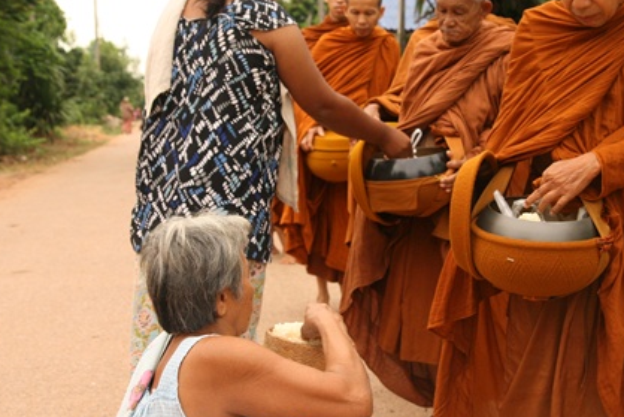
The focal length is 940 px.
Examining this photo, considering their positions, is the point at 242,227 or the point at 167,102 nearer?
the point at 242,227

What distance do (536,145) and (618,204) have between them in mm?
323

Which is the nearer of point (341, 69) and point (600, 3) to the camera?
point (600, 3)

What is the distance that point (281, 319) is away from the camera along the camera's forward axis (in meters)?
6.27

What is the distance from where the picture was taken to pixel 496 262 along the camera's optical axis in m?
2.83

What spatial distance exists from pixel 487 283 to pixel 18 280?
527cm

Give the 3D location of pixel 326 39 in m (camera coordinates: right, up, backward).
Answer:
(0.09, 1.07, -5.93)

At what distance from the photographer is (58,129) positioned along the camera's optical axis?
2707 centimetres

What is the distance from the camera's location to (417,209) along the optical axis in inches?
148

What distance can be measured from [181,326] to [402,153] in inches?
65.8

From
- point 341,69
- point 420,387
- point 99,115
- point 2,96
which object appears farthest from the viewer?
point 99,115

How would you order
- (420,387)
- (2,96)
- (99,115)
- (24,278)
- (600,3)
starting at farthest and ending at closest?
(99,115) → (2,96) → (24,278) → (420,387) → (600,3)

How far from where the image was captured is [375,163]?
3819mm

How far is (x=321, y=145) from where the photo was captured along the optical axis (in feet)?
17.2

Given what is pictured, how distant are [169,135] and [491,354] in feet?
4.75

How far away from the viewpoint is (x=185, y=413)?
85.9 inches

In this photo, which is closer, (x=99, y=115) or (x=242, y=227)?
(x=242, y=227)

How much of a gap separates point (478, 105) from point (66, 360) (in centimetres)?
296

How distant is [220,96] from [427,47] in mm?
1424

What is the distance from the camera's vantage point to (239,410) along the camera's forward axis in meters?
2.17

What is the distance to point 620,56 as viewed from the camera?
294 cm

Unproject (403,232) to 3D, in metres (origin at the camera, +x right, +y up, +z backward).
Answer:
(0.42, -0.11, -4.31)

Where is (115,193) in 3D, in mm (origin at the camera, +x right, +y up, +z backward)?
(-2809, 216, -13630)
